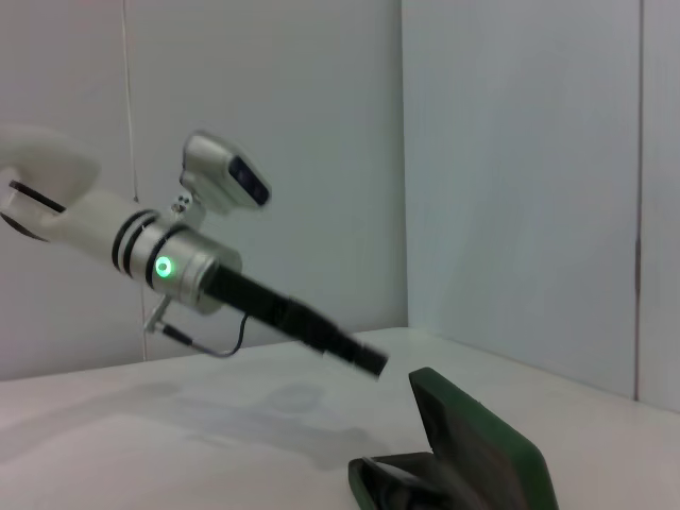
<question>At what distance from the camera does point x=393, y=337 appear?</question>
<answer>I'd estimate 90.6 centimeters.</answer>
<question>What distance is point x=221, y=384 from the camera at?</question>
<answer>It's roughly 69.4 centimeters from the lens.</answer>
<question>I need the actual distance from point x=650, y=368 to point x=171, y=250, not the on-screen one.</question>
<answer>Approximately 44.1 centimeters.</answer>
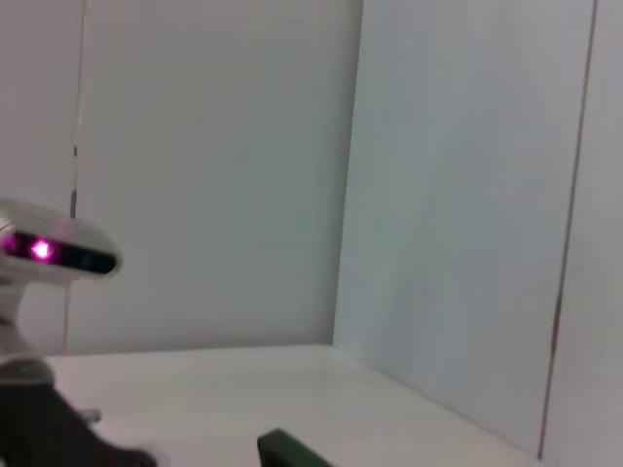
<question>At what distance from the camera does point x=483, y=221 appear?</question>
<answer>I'd estimate 62.5 centimeters.</answer>
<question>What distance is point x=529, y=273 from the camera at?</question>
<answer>It's roughly 57.2 centimeters from the lens.</answer>
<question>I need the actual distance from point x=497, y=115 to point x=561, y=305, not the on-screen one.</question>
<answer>Approximately 20.3 centimeters.</answer>
